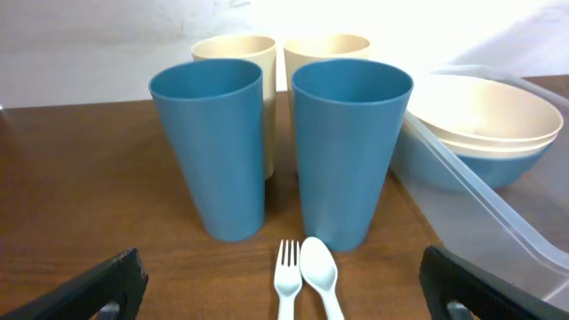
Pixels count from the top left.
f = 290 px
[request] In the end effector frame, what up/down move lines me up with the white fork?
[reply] 13.9 centimetres down
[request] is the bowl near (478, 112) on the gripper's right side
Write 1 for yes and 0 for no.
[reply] 1
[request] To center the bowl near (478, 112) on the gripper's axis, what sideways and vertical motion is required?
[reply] 27.1 centimetres right, 4.4 centimetres down
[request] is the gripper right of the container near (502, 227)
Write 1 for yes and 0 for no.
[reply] 0
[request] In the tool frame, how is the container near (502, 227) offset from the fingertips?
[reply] 15.6 centimetres right, 6.0 centimetres down, 9.2 centimetres forward
